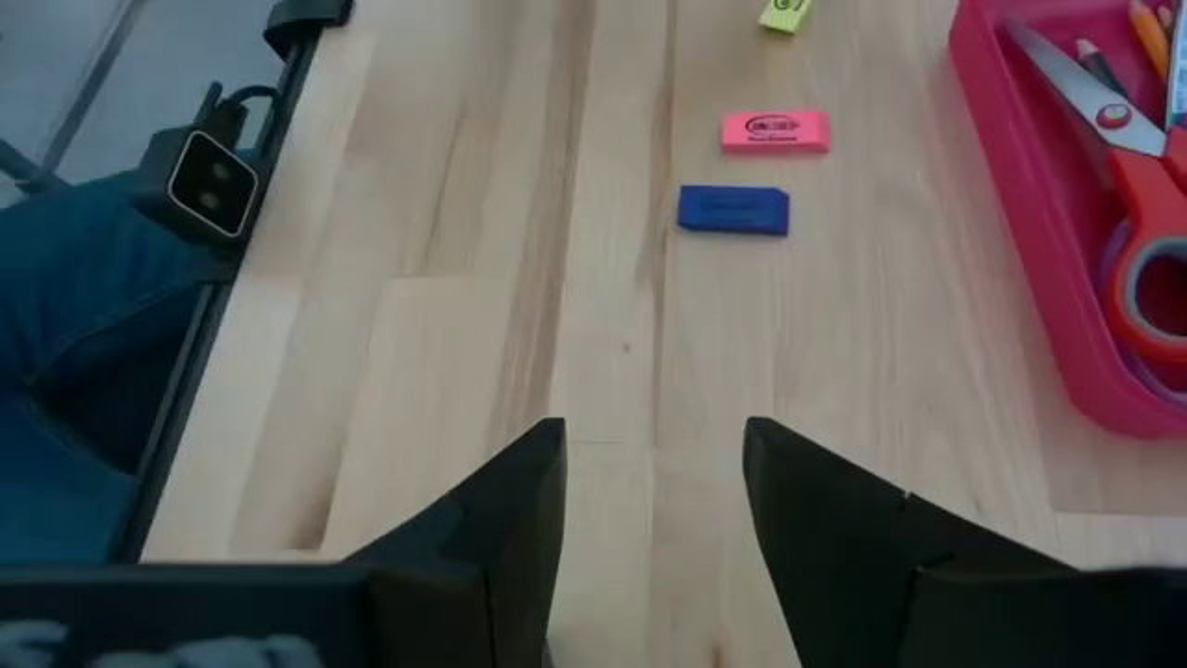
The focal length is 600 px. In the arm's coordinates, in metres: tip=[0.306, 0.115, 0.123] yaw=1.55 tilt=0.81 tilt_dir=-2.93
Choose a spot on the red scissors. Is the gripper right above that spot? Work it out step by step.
Red scissors: pixel (1147, 151)
Spot straight below the gripper: (707, 527)
Gap right in the picture ≈ 0.175 m
Gap up in the picture ≈ 0.131 m
Picture right, in the arm's axes = (cos(yaw), sin(yaw)) = (cos(1.55), sin(1.55)) = (0.021, 1.000)
Picture up, in the arm's axes = (-sin(yaw), cos(yaw)) = (-1.000, 0.021)
Move = gap right · picture right + gap up · picture up = 0.175 · (0.021, 1.000) + 0.131 · (-1.000, 0.021) = (-0.127, 0.178) m
New position = tip + move = (0.306, 0.115) + (-0.127, 0.178) = (0.179, 0.293) m
Length of the move = √((-0.127)² + 0.178²) = 0.219 m
Lined up (within 0.02 m)? 0.219 ≥ 0.02, so no
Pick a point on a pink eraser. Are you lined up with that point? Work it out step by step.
Pink eraser: pixel (768, 130)
Spot straight below the gripper: (707, 527)
Gap right in the picture ≈ 0.041 m
Gap up in the picture ≈ 0.179 m
Picture right, in the arm's axes = (cos(yaw), sin(yaw)) = (cos(1.55), sin(1.55)) = (0.021, 1.000)
Picture up, in the arm's axes = (-sin(yaw), cos(yaw)) = (-1.000, 0.021)
Move = gap right · picture right + gap up · picture up = 0.041 · (0.021, 1.000) + 0.179 · (-1.000, 0.021) = (-0.178, 0.045) m
New position = tip + move = (0.306, 0.115) + (-0.178, 0.045) = (0.128, 0.160) m
Length of the move = √((-0.178)² + 0.045²) = 0.184 m
Lined up (within 0.02 m)? 0.184 ≥ 0.02, so no
